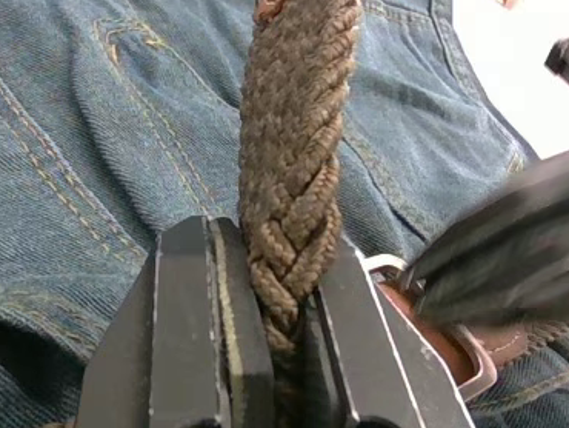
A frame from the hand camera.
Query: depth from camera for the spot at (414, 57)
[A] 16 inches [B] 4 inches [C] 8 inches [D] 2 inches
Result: A
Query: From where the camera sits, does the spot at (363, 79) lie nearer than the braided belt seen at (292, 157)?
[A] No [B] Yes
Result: A
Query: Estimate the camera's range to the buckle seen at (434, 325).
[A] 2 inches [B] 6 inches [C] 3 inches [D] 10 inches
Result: B
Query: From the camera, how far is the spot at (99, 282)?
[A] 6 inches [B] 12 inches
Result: A
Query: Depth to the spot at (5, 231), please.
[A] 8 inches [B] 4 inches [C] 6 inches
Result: C
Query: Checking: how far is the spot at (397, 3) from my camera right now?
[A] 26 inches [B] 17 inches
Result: B
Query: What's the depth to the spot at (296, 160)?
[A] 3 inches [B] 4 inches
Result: A
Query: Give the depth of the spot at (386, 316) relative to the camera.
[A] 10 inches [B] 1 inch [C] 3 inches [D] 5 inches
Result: C
